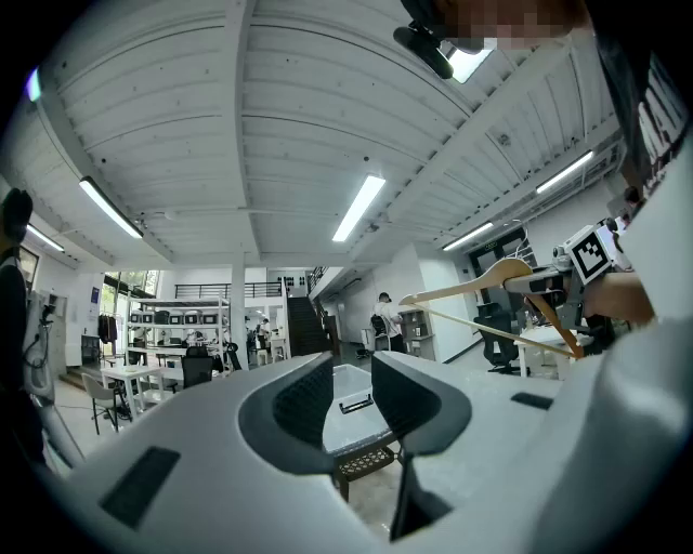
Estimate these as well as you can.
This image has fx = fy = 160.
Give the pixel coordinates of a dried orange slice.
can't see any dried orange slice

